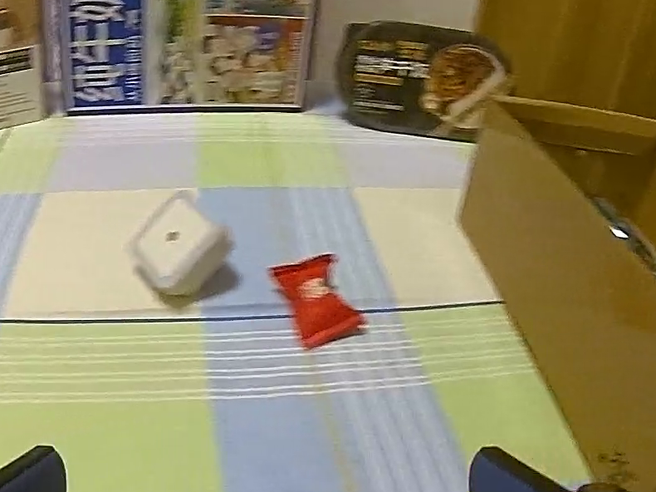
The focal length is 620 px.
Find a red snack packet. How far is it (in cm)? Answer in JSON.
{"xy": [317, 302], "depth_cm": 42.5}
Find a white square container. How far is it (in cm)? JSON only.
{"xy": [181, 253], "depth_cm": 42.8}
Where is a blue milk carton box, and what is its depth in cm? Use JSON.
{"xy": [188, 15], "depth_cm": 61.2}
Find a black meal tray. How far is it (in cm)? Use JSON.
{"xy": [425, 81], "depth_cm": 66.5}
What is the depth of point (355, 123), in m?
0.705
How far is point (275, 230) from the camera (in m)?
0.521
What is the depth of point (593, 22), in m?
0.795
